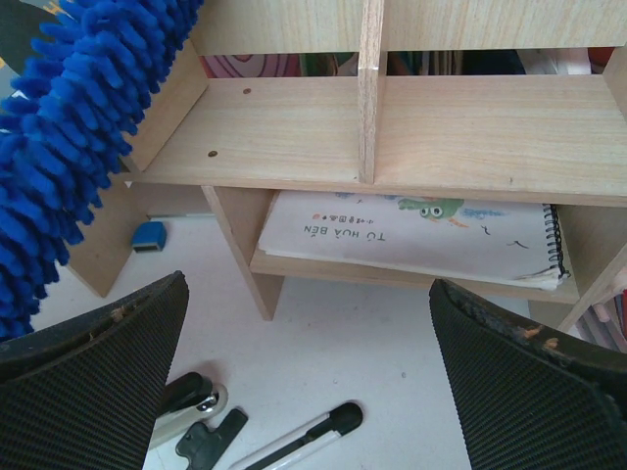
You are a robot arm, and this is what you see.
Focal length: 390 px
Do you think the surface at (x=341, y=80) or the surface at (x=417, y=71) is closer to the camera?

surface at (x=341, y=80)

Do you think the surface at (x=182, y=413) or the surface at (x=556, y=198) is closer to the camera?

surface at (x=556, y=198)

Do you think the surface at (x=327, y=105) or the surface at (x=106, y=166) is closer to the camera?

surface at (x=106, y=166)

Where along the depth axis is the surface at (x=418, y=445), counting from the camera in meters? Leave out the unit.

0.390

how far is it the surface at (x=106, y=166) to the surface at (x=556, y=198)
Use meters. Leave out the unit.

0.290

